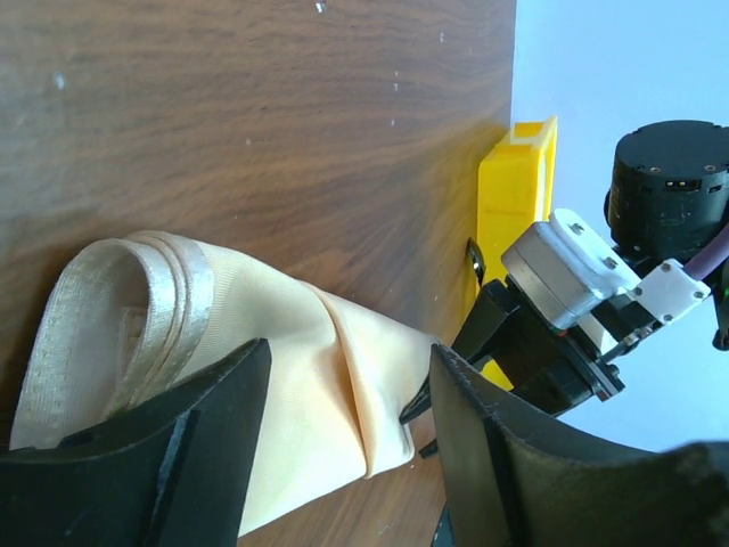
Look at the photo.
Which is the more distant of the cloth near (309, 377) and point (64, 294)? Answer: The cloth near (309, 377).
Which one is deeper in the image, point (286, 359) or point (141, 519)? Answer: Point (286, 359).
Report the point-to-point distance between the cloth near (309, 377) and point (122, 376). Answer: 7.4cm.
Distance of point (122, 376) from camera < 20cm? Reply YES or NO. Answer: YES.
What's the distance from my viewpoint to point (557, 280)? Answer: 17.9cm.
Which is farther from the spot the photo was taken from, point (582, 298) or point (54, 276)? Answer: Point (582, 298).
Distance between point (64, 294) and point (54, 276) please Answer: 0.5cm.
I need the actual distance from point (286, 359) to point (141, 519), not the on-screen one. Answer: 9.3cm.
